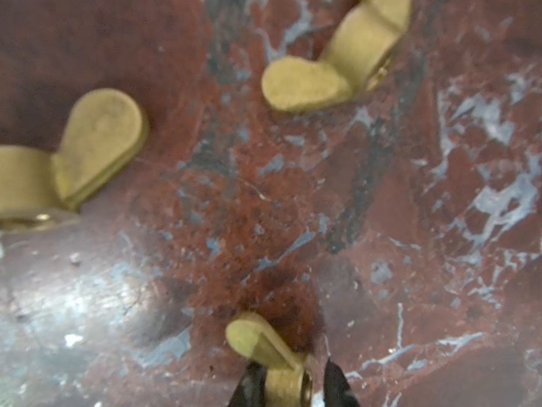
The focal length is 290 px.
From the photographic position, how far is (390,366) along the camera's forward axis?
0.351ft

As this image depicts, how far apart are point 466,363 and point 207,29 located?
0.481ft

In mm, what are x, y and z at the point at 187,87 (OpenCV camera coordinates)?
(-19, -24, 67)

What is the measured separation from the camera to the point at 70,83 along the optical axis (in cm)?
6.4

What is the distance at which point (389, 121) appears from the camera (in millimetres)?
77

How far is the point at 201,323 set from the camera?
87mm

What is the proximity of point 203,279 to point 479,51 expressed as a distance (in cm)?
9.5

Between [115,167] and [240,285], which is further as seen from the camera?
[240,285]

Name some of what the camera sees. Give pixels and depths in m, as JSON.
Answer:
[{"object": "red marble bench", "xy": [510, 266], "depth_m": 0.101}, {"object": "brass wing nut", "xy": [287, 394], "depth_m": 0.080}]

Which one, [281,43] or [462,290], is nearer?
[281,43]

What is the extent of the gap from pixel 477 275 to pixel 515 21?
2.96 inches

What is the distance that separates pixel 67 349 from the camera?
83 mm

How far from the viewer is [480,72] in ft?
0.250

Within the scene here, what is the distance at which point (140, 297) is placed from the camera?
0.267ft

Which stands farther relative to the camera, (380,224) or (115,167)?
(380,224)

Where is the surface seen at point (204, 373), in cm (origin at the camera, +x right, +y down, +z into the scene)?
(-2.1, 5.2, 9.3)

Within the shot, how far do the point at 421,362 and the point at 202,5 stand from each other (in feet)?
0.432

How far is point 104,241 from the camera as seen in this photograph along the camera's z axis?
0.075 m
